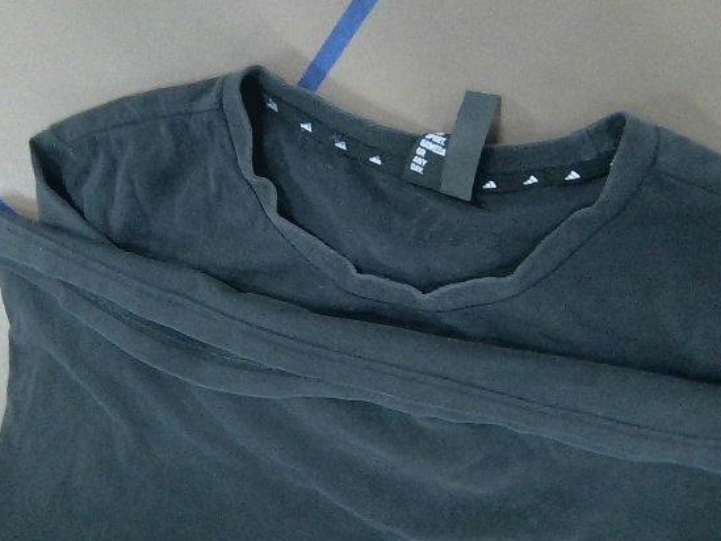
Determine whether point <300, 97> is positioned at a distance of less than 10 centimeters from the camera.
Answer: No
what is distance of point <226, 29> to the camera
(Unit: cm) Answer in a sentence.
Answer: Seen from the camera, point <226, 29> lies at a depth of 30.9 centimeters.
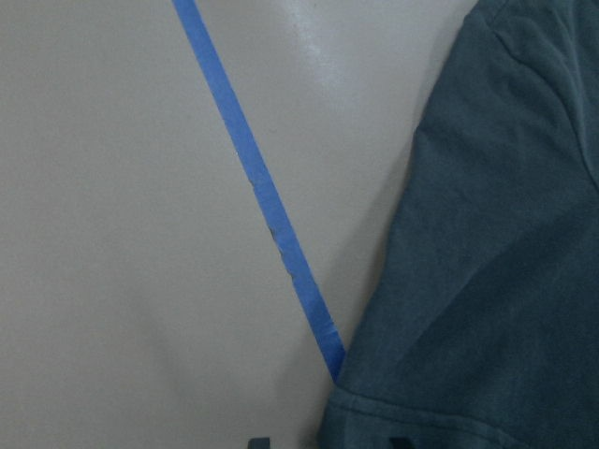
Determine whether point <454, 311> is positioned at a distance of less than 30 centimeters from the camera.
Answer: Yes
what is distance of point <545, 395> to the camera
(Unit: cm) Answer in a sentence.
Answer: Seen from the camera, point <545, 395> lies at a depth of 19.9 centimeters.
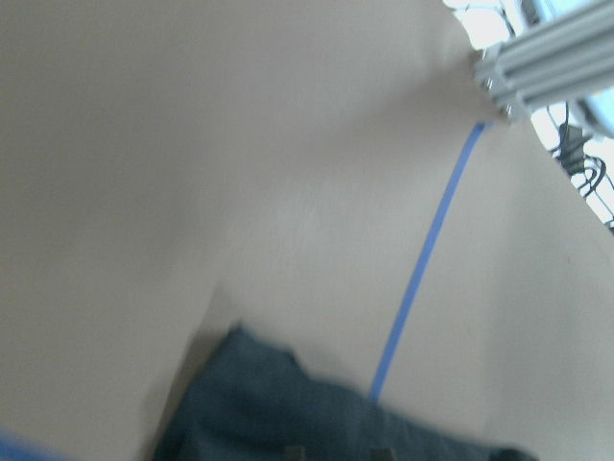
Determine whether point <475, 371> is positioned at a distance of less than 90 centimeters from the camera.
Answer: Yes
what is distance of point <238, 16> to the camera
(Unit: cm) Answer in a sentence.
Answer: Seen from the camera, point <238, 16> lies at a depth of 29.0 centimeters.
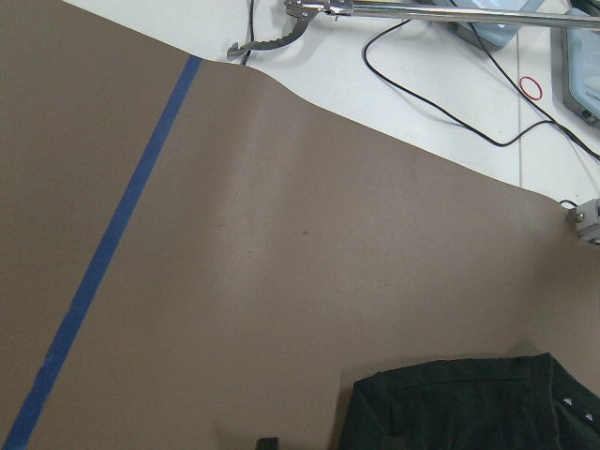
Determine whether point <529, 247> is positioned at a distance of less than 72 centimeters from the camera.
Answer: Yes
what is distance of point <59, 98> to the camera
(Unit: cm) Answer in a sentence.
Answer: Seen from the camera, point <59, 98> lies at a depth of 29.6 centimeters.
